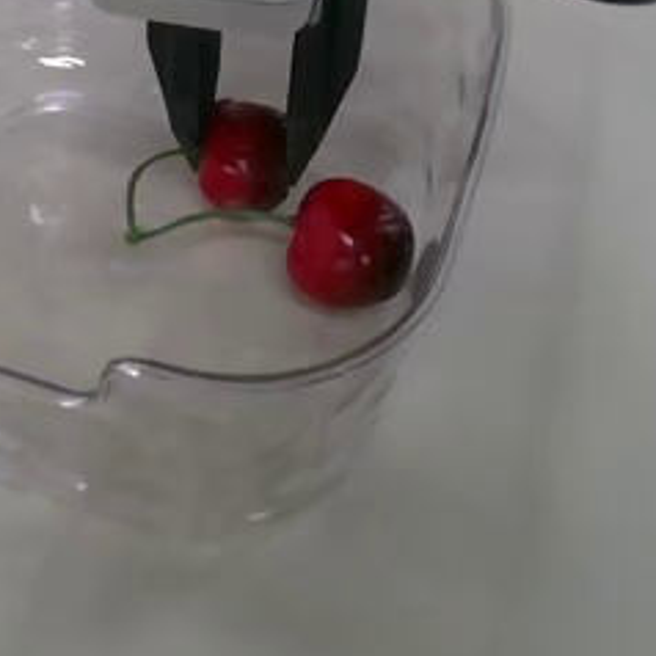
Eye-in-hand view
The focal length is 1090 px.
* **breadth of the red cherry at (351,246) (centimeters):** 2.9
